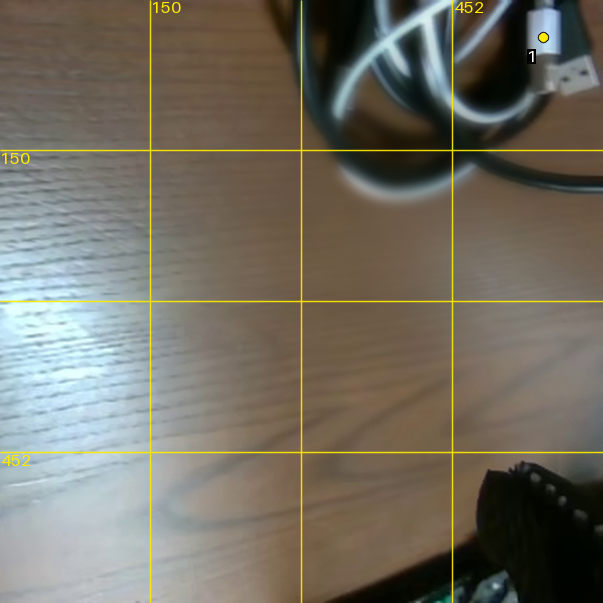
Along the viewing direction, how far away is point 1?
178 mm
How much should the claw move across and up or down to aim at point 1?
Right: 101 mm; up: 72 mm
